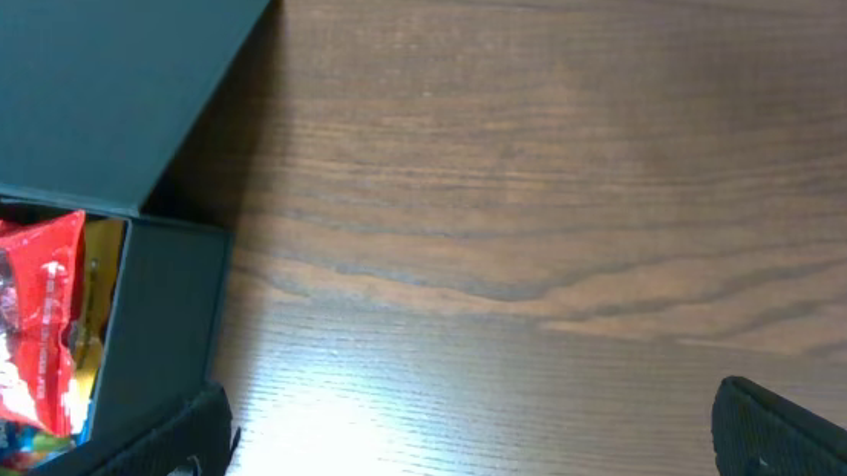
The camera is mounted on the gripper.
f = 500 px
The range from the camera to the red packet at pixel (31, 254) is 0.242 meters.
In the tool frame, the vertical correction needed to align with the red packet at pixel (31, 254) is 0.038 meters down.
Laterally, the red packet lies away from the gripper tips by 0.214 meters left.
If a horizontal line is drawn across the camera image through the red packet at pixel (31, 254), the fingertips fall below it.
